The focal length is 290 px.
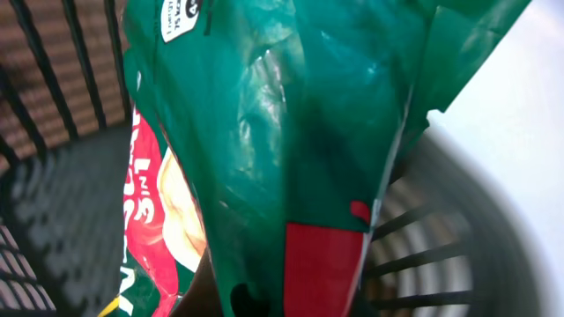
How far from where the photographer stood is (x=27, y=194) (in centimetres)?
32.7
